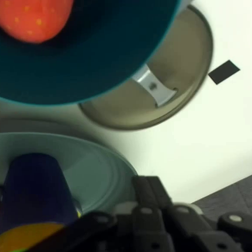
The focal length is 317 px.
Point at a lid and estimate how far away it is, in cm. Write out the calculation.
Position in the image: (178, 73)
Endpoints: (107, 127), (211, 34)
Size in pixels = sqrt((211 - 107)^2 + (127 - 34)^2) = 140 px
Physical size: about 11.5 cm
Distance = focal length * physical size / size in pixels = 317 * 11.5 / 140 = 26.0 cm
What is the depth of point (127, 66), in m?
0.160
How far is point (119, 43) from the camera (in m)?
0.172
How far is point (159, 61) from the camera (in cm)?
25.1
